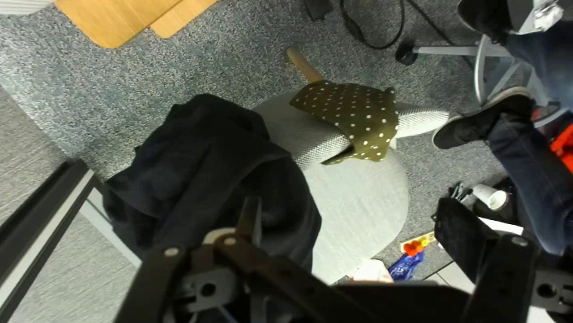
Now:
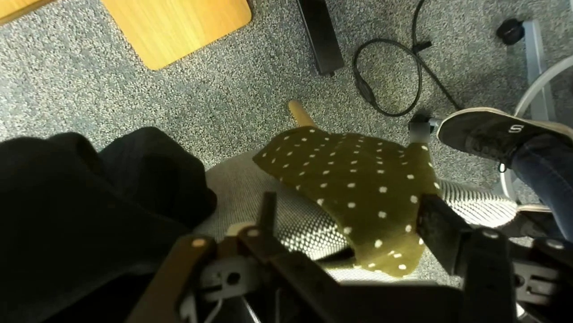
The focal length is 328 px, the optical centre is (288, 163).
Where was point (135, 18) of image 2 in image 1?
out of view
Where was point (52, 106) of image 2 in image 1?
[86, 83]
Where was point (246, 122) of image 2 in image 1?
[252, 73]
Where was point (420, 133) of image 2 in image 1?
[406, 61]
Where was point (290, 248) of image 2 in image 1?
[322, 149]
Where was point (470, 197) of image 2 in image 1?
[413, 112]
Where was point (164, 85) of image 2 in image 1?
[176, 50]
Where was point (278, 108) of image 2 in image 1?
[278, 57]
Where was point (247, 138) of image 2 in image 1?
[255, 88]
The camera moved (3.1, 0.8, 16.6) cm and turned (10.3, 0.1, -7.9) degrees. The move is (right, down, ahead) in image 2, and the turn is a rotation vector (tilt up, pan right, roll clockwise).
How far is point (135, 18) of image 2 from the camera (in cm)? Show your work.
Same point in image 1: out of view, so can't triangulate
Estimated depth ≈ 81.8 cm
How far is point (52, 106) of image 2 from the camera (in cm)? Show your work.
Same point in image 1: (86, 83)
Lens distortion: small
With the camera's turn undone = (86, 83) rotated by (-10.3, -0.1, 7.9) degrees = (101, 117)
Parallax in x = 101 − 52 = 49 px
Pixels from centre = 101 − 288 = -187 px
Depth = (focal length × move right − pixels from centre × move ahead) ÷ parallax = (328 × 3.1 − (-187) × 16.6) ÷ 49 = (1016.8 − (-3104.2)) ÷ 49 = 4121 ÷ 49 = 84.1 cm
